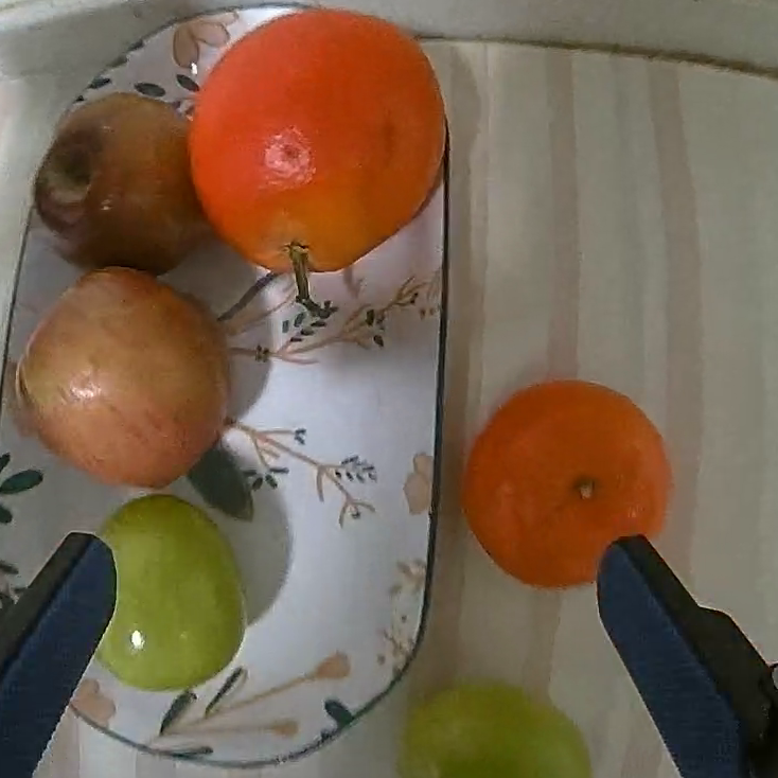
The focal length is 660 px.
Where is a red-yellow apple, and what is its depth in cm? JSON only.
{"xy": [123, 374], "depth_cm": 17.5}
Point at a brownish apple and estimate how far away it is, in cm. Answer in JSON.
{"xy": [120, 182], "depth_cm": 18.7}
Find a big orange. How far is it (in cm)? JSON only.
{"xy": [315, 134], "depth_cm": 16.5}
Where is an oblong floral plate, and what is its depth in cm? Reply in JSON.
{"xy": [358, 372], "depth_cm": 22.1}
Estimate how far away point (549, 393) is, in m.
0.184
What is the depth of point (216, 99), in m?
0.175
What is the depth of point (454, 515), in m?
0.217
